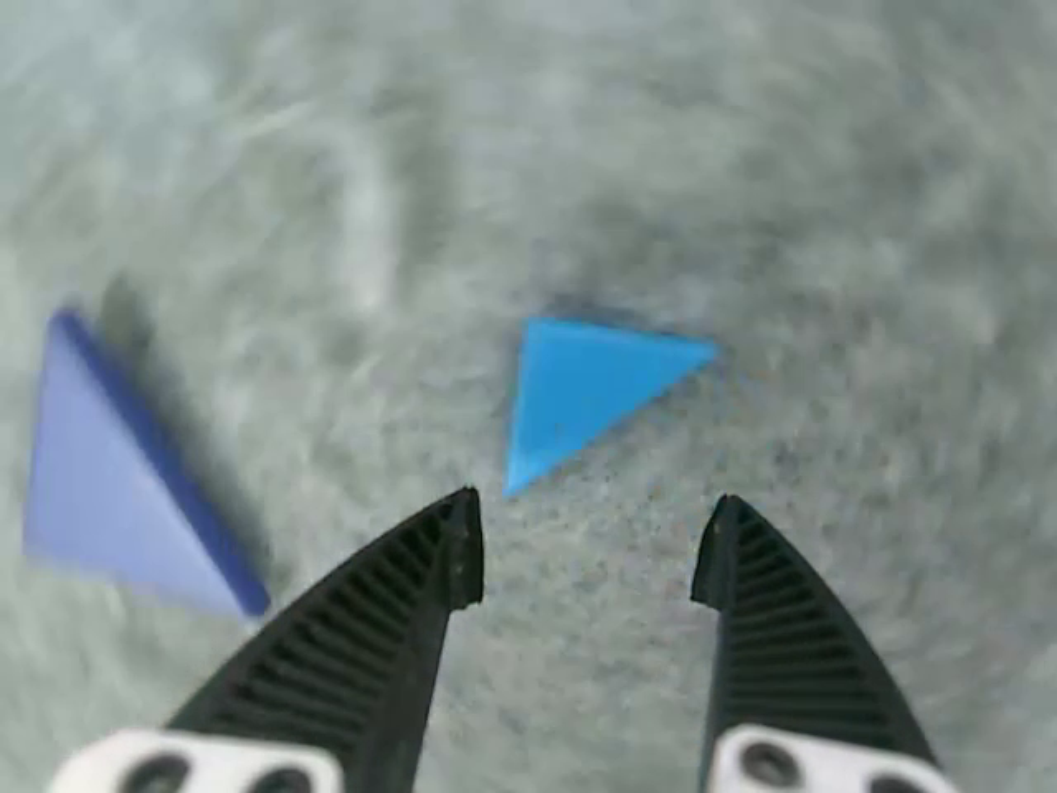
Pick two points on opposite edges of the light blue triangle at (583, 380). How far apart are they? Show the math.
Actual size ≈ 2.6 cm
Edges: (541, 317), (614, 425)
Size in pixels = √((614 - 541)² + (425 - 317)²) = 130 px
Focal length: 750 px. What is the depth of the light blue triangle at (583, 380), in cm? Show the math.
Distance = focal length × actual size / size in pixels = 750 × 2.6 / 130 = 15.0 cm
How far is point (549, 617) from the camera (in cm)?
16.7
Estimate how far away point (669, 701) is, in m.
0.171
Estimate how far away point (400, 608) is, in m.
0.098
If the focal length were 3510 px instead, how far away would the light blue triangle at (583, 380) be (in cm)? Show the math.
Distance = focal length × actual size / size in pixels = 3510 × 2.6 / 130 = 70.2 cm
